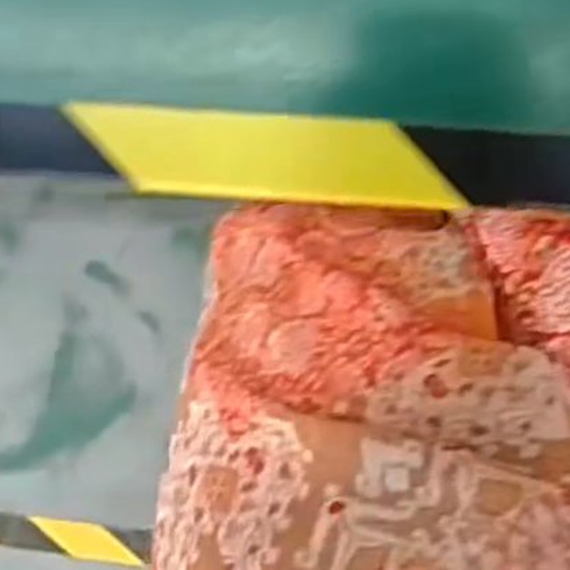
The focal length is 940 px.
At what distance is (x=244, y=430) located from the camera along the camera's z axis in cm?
42.3

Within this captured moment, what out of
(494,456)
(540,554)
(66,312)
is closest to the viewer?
(540,554)

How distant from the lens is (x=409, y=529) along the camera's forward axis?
364mm

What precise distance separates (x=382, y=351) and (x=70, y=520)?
0.766m

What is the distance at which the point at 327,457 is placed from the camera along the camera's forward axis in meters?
0.394

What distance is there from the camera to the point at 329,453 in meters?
0.394

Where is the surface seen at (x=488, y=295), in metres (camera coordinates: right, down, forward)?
(0.084, 0.004, 0.396)

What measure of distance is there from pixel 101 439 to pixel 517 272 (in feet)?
2.419

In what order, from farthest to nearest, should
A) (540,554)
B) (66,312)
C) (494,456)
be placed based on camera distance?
(66,312), (494,456), (540,554)

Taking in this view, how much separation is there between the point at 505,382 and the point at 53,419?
0.750 m

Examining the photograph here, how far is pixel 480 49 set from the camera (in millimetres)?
401

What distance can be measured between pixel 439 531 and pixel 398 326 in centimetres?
7.9

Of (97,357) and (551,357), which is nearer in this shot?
(551,357)

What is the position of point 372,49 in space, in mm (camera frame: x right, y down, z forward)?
(36, -95, 376)

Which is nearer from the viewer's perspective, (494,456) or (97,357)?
(494,456)

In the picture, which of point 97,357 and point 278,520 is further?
point 97,357

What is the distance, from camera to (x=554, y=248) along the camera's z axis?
37.9 centimetres

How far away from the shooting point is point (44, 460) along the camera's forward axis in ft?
3.463

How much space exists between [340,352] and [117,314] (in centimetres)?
65.2

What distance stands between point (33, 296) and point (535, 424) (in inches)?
29.42

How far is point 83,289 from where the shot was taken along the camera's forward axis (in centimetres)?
101.6

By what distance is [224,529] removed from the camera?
0.412m

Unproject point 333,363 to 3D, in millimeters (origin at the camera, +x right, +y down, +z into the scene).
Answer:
(20, 32, 400)
